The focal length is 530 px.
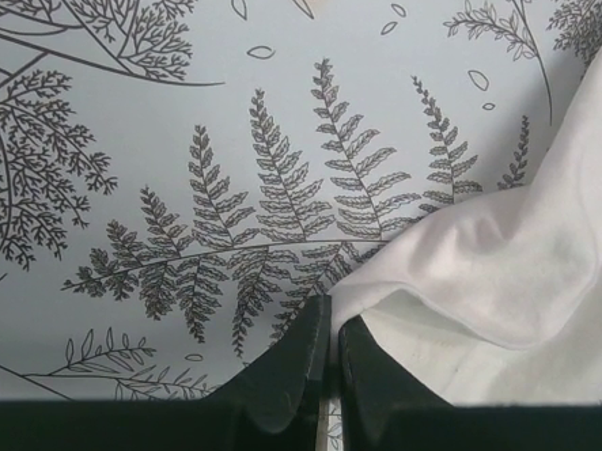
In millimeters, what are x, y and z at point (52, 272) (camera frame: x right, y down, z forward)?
(-63, 12, 138)

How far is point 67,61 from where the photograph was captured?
0.126 meters

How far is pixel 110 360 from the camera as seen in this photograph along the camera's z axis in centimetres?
15.0

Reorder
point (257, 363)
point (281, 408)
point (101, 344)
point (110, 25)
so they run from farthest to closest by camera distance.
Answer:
point (101, 344) > point (110, 25) > point (257, 363) > point (281, 408)

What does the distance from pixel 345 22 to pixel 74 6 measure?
6.6cm

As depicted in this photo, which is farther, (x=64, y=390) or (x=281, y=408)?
(x=64, y=390)

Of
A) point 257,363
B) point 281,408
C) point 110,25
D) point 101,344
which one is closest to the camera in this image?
point 281,408

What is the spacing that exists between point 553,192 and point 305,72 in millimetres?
81

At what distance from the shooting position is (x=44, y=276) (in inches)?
5.43

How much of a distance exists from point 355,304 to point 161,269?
53 mm

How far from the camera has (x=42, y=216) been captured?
0.439 feet

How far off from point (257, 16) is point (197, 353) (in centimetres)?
9.4

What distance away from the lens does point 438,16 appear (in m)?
0.150

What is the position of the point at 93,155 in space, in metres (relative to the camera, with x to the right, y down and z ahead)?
(-0.050, -0.017, 0.133)

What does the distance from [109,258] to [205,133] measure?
0.041 m

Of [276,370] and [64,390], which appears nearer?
[276,370]

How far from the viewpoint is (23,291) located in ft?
0.451

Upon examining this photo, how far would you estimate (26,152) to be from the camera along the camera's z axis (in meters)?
0.129

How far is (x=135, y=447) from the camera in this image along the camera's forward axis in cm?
3.2

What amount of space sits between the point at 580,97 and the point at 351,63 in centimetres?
7.3

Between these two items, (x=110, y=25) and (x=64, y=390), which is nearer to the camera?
(x=110, y=25)

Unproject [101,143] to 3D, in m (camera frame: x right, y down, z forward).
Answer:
(-0.048, -0.020, 0.133)

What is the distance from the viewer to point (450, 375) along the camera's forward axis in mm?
179
